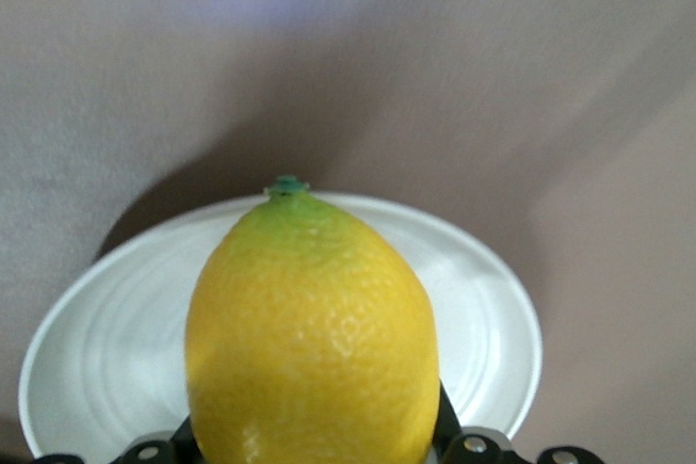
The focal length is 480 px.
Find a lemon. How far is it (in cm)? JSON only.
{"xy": [311, 356], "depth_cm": 9.3}
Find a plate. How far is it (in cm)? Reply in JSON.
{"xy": [103, 364], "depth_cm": 18.7}
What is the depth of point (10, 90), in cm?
14.0
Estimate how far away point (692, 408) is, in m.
0.282
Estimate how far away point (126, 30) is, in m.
0.136
